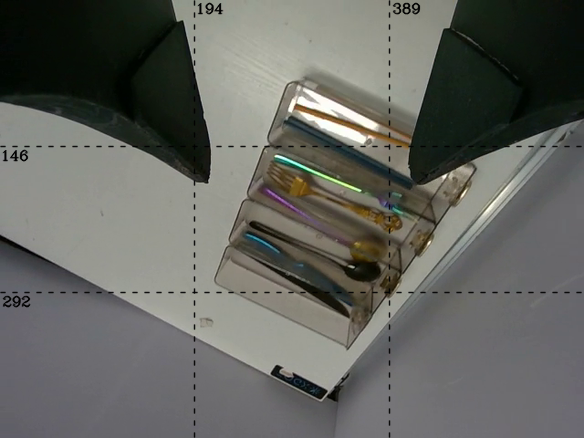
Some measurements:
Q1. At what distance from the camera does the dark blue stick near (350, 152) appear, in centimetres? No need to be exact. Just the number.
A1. 47

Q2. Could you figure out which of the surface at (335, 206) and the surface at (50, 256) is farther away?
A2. surface at (50, 256)

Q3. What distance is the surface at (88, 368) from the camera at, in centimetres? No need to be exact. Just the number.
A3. 57

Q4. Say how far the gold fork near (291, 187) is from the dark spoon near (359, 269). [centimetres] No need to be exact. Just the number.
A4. 16

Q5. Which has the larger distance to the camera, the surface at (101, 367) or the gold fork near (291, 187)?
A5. surface at (101, 367)

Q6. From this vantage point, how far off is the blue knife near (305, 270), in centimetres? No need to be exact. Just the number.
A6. 56

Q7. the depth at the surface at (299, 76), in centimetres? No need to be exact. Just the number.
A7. 44

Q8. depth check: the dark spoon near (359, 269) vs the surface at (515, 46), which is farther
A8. dark spoon near (359, 269)

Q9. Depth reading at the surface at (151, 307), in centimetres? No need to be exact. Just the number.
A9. 68

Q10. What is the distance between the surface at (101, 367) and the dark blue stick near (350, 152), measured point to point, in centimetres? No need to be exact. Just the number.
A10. 53

